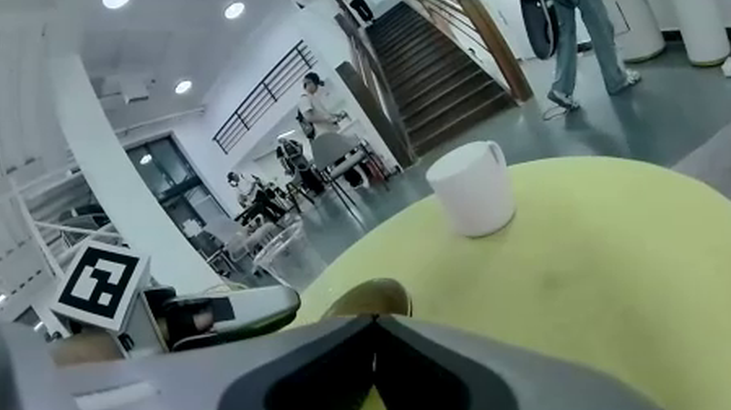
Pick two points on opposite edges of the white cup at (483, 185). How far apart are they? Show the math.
Actual span ≈ 8.4 cm
Opposite edges: (443, 207), (506, 173)
Span in the image = √((506 - 443)² + (207 - 173)²) = 72 px
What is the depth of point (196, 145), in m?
6.172
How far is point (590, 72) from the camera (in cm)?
162.5
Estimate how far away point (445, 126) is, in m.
2.542
